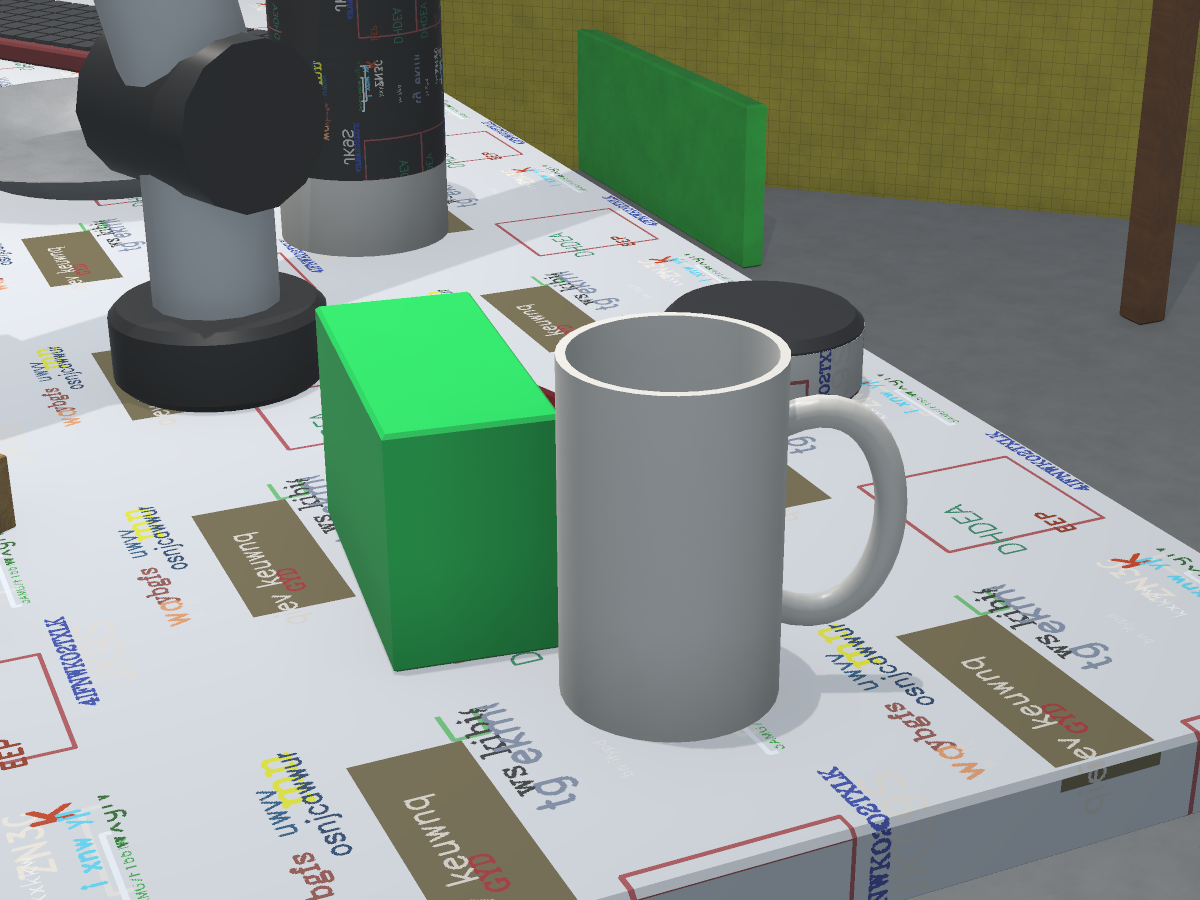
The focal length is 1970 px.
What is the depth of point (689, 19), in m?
3.53
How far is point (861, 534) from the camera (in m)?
0.71
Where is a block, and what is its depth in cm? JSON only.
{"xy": [440, 478], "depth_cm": 59.9}
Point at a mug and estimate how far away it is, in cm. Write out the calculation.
Pixel: (690, 521)
Endpoints: (729, 318), (734, 731)
Size in pixels = √((734 − 729)² + (731 − 318)²) = 413 px
True size ≈ 12.4 cm
Depth = focal length × true size / size in pixels = 1970 × 12.4 / 413 = 59.1 cm
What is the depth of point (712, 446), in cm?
54.6
